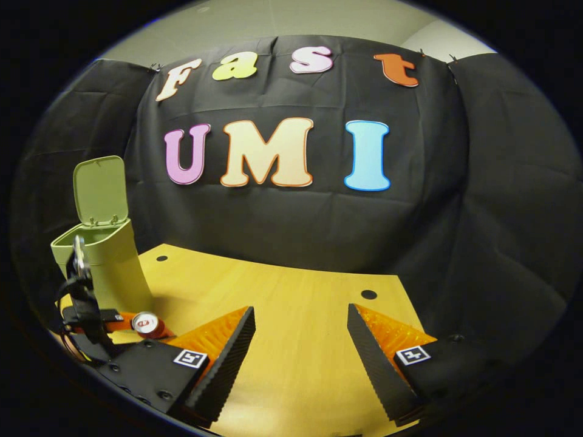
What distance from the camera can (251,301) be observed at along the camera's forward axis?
0.542 m

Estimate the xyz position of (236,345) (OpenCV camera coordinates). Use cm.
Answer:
(-3.3, 8.2, 9.0)

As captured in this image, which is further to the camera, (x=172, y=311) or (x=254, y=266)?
(x=254, y=266)

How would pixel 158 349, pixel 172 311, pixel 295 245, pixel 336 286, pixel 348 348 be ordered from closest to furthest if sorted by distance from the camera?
pixel 158 349, pixel 348 348, pixel 172 311, pixel 336 286, pixel 295 245

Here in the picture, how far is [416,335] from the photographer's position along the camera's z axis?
0.080m

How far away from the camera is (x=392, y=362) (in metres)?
0.060

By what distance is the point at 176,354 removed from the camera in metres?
0.060

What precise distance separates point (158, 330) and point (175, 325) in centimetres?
25.6

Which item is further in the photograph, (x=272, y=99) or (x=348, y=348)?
(x=272, y=99)

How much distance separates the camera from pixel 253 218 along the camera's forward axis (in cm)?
76.9

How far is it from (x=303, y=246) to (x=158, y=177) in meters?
0.775

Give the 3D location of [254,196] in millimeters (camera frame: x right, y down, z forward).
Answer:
(-141, -98, 748)

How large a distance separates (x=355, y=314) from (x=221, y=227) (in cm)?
75.8

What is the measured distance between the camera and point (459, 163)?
584 mm

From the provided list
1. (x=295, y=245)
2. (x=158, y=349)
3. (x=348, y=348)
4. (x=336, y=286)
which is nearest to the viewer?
(x=158, y=349)

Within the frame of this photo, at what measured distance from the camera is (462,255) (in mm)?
619

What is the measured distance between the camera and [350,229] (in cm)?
71.4

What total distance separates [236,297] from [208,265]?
0.260m

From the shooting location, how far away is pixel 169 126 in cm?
73.7

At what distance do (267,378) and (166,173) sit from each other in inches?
37.60

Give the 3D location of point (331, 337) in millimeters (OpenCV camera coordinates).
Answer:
(98, 325, 397)

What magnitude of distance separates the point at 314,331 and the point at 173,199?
0.830 metres

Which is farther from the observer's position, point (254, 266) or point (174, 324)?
point (254, 266)
